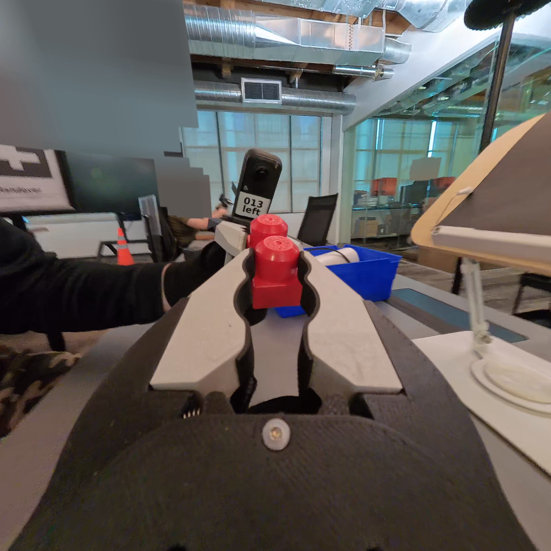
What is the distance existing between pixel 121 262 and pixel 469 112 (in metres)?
6.96

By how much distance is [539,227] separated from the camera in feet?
0.73

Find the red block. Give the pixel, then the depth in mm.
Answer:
(276, 285), 138 mm

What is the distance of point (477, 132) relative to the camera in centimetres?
466.6

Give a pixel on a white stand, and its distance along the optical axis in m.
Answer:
[473,298], 0.313 m

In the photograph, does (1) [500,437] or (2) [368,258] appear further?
(2) [368,258]

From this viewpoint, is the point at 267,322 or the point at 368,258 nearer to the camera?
the point at 267,322

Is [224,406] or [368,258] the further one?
[368,258]

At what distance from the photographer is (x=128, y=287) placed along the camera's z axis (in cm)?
34.6

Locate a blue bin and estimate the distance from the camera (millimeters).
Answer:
(366, 274), 486 millimeters

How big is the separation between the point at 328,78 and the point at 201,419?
5888 mm

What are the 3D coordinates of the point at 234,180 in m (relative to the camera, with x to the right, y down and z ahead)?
(-0.892, -2.035, 4.974)

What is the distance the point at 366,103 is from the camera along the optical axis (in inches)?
160.10

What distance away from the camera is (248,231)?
0.802 ft

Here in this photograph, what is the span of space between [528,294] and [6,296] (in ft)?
11.19

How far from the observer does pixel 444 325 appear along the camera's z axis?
1.368 ft

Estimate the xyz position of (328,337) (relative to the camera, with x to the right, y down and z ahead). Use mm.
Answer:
(18, 21, 77)

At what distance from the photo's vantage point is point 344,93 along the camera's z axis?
14.161 ft

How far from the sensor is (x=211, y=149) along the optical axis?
4.74 metres

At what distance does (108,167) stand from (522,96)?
20.239ft
